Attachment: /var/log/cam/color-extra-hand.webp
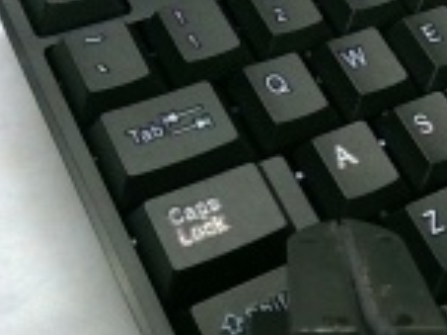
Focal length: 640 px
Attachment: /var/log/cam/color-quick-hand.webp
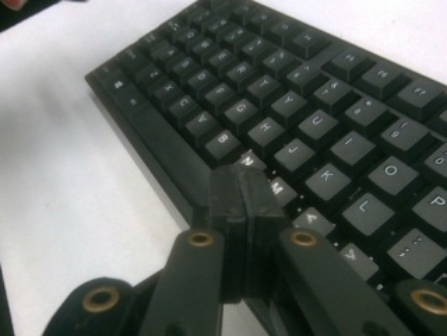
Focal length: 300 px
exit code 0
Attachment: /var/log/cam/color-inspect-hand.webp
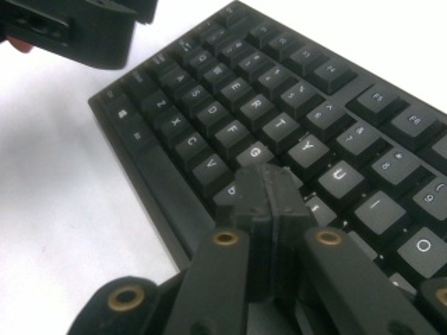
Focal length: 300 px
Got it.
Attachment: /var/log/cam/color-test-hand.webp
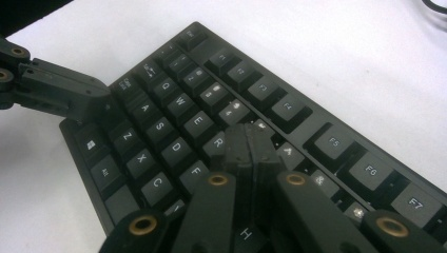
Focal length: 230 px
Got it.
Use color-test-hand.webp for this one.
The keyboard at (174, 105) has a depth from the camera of 138 mm.
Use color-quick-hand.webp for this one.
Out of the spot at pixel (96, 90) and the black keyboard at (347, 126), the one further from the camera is the spot at pixel (96, 90).
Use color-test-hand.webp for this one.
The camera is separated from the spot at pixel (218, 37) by 163 mm.
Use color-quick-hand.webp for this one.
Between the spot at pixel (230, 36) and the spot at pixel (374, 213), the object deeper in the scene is the spot at pixel (230, 36).
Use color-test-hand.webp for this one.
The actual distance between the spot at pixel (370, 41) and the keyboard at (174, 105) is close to 143 mm.
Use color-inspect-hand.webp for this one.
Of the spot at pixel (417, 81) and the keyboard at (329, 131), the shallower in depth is the keyboard at (329, 131).
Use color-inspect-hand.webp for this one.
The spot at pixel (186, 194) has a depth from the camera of 139 mm.
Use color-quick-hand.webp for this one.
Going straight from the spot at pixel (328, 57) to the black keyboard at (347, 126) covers 48 mm.
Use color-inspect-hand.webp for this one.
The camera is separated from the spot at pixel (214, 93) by 171 mm.
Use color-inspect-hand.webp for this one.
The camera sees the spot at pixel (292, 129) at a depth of 138 mm.
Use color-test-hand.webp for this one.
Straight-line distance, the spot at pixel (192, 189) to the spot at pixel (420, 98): 140 mm.
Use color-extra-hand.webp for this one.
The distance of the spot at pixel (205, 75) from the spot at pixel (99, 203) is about 33 mm.
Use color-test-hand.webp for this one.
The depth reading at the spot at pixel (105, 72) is 200 mm.
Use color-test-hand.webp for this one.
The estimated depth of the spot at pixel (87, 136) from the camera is 144 mm.
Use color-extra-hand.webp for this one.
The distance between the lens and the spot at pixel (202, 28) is 131 mm.
